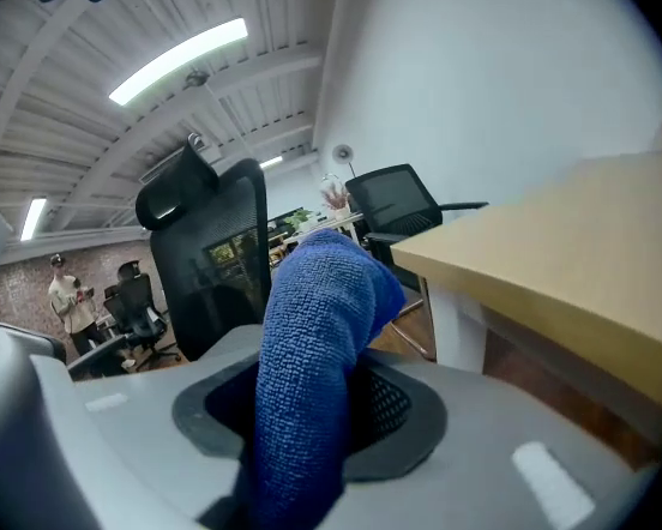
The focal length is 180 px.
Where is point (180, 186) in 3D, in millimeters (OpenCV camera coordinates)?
(-401, -212, 363)

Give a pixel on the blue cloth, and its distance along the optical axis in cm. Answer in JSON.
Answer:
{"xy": [311, 374], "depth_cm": 6.2}

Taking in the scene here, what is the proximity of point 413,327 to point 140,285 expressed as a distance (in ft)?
8.103

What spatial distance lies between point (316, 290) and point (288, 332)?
0.071 ft

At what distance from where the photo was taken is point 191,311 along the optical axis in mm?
434

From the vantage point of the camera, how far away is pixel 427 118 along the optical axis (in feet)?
3.272

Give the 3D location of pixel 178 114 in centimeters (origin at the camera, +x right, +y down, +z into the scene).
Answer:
(-177.0, -180.6, 128.4)

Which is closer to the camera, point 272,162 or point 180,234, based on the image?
point 180,234

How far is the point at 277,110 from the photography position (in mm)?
2584

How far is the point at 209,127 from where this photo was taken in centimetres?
214.9

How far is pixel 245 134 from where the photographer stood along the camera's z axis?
287.1cm

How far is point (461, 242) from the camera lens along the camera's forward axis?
15.0 cm

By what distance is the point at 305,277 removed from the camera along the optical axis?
8.4 cm

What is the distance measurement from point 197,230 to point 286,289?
1.554ft

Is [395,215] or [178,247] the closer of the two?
[178,247]

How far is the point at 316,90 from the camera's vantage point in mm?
2112

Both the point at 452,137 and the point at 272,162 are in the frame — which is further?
the point at 272,162

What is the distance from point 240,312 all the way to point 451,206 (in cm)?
115.1
